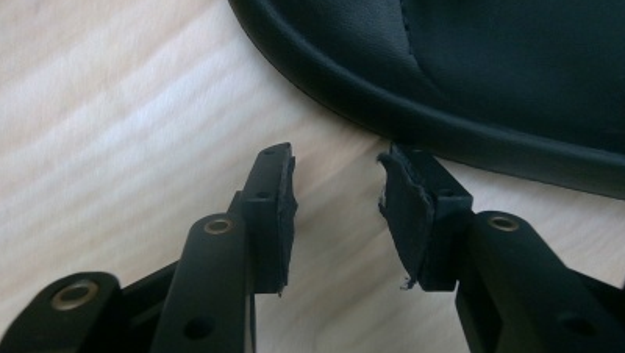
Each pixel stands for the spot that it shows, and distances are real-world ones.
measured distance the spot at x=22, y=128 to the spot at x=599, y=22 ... 0.18 m
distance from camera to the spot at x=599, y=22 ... 0.10 m
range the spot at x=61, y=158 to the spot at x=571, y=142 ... 0.16 m
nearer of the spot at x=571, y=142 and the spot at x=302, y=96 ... the spot at x=571, y=142
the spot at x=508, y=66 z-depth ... 0.10 m
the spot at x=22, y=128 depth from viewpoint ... 0.12 m
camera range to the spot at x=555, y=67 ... 0.10 m
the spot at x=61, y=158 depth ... 0.11 m
